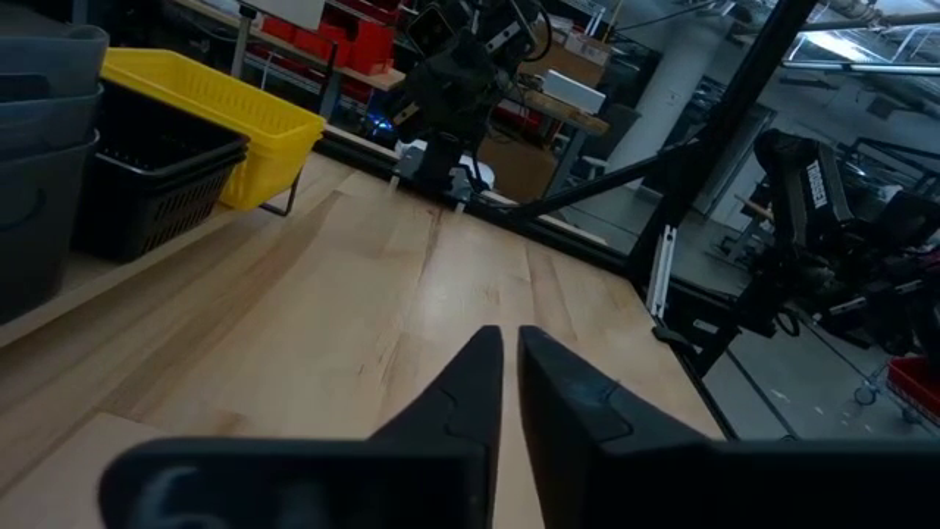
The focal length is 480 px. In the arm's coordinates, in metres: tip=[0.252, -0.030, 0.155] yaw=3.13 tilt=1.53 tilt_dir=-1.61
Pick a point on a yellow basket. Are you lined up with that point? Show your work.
Yellow basket: at (269, 177)
Going straight down, the gripper lands: below the image
Offset right in the image ≈ -0.154 m
Offset up in the image ≈ 0.293 m
Image right, in the arm's axes = (cos(yaw), sin(yaw)) = (cos(3.13), sin(3.13)) = (-1.000, 0.012)
Image up, in the arm's axes = (-sin(yaw), cos(yaw)) = (-0.012, -1.000)
Move = offset right × image right + offset up × image up = -0.154 × (-1.000, 0.012) + 0.293 × (-0.012, -1.000) = (0.150, -0.295) m
New position = tip + move = (0.252, -0.030) + (0.150, -0.295) = (0.402, -0.325) m
Length of the move = √(0.150² + (-0.295)²) = 0.331 m
Lined up (within 0.02 m)? 0.331 ≥ 0.02, so no
